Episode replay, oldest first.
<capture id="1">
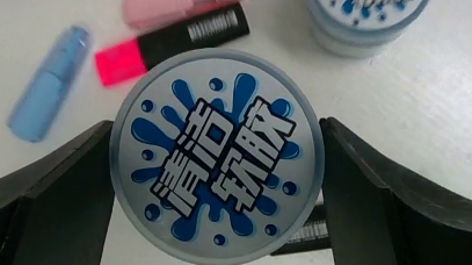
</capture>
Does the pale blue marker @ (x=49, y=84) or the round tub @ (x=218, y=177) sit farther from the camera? pale blue marker
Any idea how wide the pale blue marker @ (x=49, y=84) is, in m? 0.025
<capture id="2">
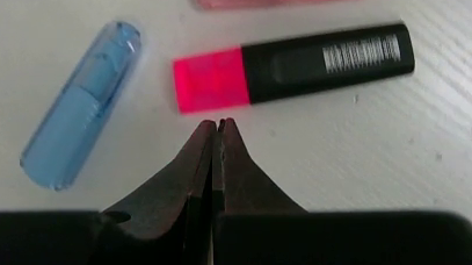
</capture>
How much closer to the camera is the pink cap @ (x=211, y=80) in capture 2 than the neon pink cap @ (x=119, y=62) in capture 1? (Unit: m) 0.100
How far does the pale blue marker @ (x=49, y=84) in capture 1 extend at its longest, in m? 0.086
